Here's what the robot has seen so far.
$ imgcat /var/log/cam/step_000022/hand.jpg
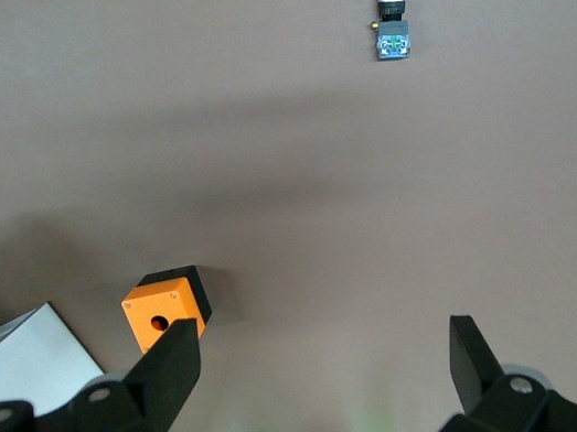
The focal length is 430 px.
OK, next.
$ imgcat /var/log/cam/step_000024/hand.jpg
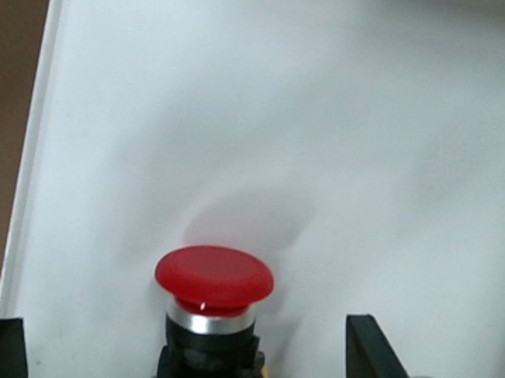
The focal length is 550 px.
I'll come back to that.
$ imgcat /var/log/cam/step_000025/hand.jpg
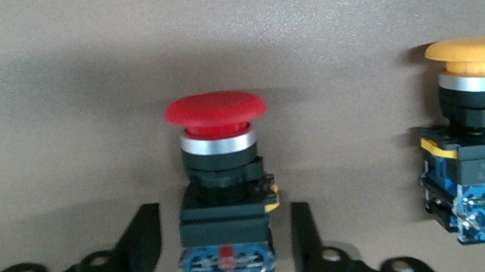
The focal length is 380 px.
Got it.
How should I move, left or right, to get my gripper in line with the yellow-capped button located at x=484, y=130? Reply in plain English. The lateral correction needed for the yellow-capped button located at x=484, y=130 is to the right.
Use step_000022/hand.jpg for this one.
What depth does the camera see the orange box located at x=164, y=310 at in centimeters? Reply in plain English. The orange box located at x=164, y=310 is at a depth of 51.0 cm.
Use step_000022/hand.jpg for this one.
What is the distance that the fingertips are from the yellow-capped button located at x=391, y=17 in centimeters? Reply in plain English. From the fingertips, the distance to the yellow-capped button located at x=391, y=17 comes to 37.1 cm.
